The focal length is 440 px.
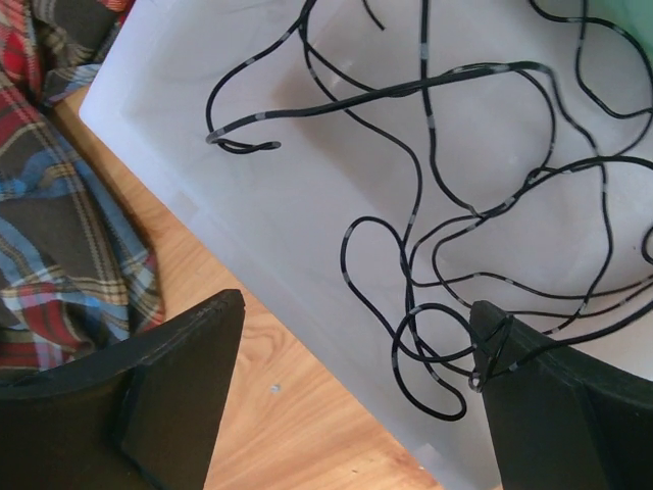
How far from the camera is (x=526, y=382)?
3.73 inches

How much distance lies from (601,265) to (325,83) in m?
0.120

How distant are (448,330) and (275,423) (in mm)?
118

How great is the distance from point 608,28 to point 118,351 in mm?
158

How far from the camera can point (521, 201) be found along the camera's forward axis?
15.2 centimetres

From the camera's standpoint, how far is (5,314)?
24.6 cm

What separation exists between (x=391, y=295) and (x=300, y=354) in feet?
0.213

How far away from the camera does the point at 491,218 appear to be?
0.158m

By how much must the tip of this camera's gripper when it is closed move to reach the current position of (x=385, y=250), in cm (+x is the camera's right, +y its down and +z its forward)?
(1.3, -1.8, 2.6)

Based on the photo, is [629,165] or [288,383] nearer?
[629,165]

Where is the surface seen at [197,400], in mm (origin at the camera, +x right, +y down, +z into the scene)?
(-32, 39, 111)

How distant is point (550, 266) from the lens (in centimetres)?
15.7

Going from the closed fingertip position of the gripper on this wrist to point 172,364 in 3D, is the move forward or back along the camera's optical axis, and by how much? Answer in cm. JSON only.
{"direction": "back", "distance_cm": 5.1}

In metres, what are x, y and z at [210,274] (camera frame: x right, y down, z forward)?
(-0.056, 0.014, 0.219)

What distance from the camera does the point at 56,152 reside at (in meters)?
0.200

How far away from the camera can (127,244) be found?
8.50 inches

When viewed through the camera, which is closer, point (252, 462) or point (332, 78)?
point (332, 78)

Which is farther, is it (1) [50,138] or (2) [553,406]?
(1) [50,138]

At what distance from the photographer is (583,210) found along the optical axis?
0.146 m

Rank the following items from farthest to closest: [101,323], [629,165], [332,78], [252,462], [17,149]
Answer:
[252,462], [101,323], [17,149], [332,78], [629,165]

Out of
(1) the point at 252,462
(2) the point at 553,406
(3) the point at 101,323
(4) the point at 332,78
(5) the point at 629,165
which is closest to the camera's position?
(2) the point at 553,406

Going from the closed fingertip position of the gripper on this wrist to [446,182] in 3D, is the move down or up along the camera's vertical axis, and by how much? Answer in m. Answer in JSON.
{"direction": "up", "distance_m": 0.043}

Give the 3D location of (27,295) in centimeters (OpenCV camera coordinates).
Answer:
(-15.0, 2.6, 23.1)

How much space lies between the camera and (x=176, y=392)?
0.099 metres

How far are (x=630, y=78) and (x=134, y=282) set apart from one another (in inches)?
8.76

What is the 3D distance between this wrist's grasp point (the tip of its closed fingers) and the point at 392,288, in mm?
34
